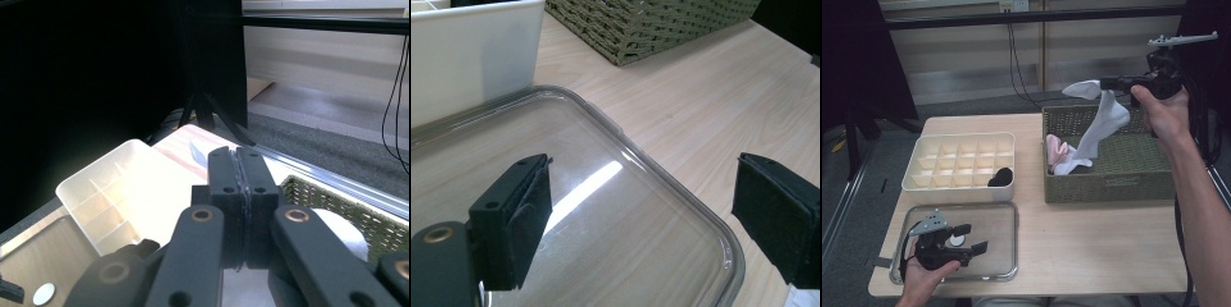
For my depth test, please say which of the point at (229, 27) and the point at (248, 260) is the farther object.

The point at (229, 27), it's more distant.

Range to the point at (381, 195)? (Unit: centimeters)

Close to 117.4 centimeters.

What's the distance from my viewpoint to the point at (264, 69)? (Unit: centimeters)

It's roughly 177.3 centimeters from the lens.

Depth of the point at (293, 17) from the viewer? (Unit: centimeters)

I'd estimate 105.0 centimeters.

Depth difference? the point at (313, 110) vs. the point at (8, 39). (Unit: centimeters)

Depth difference is 76.7 centimeters.

